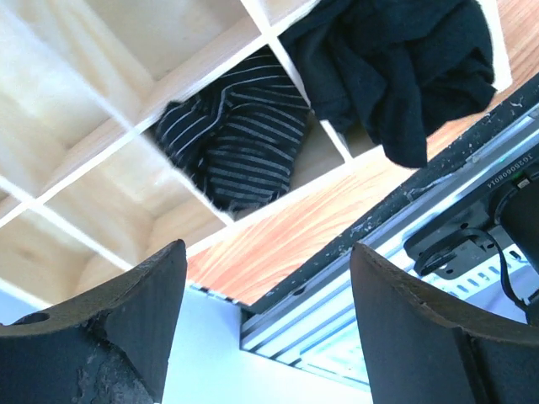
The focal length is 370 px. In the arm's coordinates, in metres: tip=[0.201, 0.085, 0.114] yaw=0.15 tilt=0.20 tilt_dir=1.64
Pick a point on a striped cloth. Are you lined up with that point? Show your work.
Striped cloth: at (232, 132)
Going straight down, the gripper lands at: (267, 184)
Gap right in the picture ≈ -0.016 m
Gap up in the picture ≈ 0.026 m
Picture right, in the arm's axes = (cos(yaw), sin(yaw)) = (cos(0.15), sin(0.15)) = (0.989, 0.149)
Picture up, in the arm's axes = (-sin(yaw), cos(yaw)) = (-0.149, 0.989)
Move = gap right × picture right + gap up × picture up = -0.016 × (0.989, 0.149) + 0.026 × (-0.149, 0.989) = (-0.020, 0.023) m
Target = tip + move = (0.201, 0.085) + (-0.020, 0.023) = (0.181, 0.108) m
Length of the move = √((-0.020)² + 0.023²) = 0.030 m
Lined up (within 0.02 m)? 0.030 ≥ 0.02, so no
